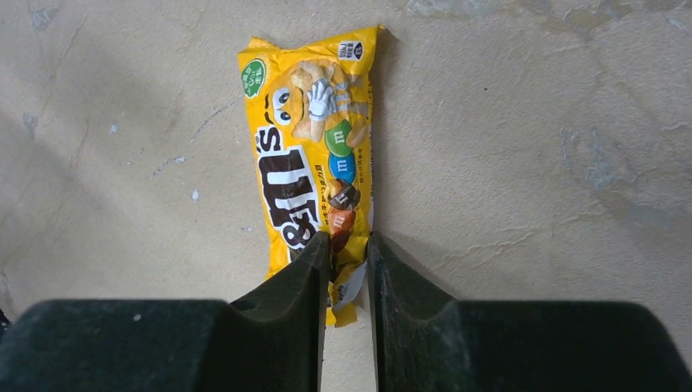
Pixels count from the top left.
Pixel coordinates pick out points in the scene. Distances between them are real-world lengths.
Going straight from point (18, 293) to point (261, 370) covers 359 mm.
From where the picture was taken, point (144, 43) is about 188 mm away.
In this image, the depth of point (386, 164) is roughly 147 mm.
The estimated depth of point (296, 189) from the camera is 141 mm.
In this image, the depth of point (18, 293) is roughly 285 mm.
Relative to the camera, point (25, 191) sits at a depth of 256 mm.
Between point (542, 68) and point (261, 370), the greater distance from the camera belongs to point (542, 68).
